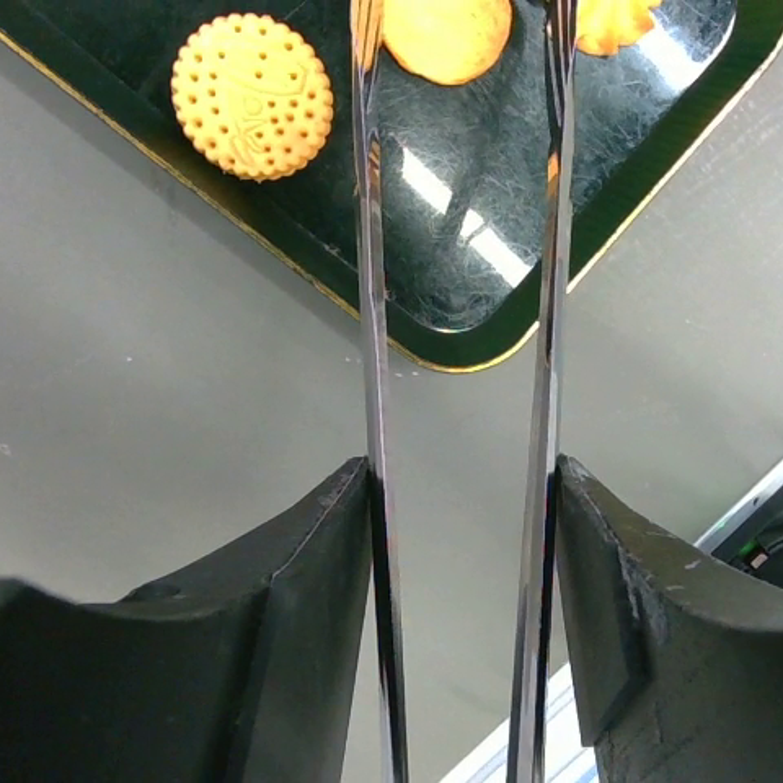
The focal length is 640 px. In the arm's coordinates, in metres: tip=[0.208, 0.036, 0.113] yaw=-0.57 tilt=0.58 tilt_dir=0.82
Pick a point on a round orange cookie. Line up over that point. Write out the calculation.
Round orange cookie: at (447, 41)
Spot straight below the gripper: (439, 380)
Error right in the picture ≈ 0.004 m
Error up in the picture ≈ 0.107 m
Picture right, in the arm's axes = (cos(yaw), sin(yaw)) = (cos(-0.57), sin(-0.57)) = (0.842, -0.540)
Picture up, in the arm's axes = (-sin(yaw), cos(yaw)) = (0.540, 0.842)
Move = error right · picture right + error up · picture up = 0.004 · (0.842, -0.540) + 0.107 · (0.540, 0.842) = (0.061, 0.088) m
Goal = tip + move = (0.208, 0.036) + (0.061, 0.088) = (0.269, 0.124) m
Distance to move = √(0.061² + 0.088²) = 0.107 m
Already lined up (within 0.02 m)? 0.107 ≥ 0.02, so no
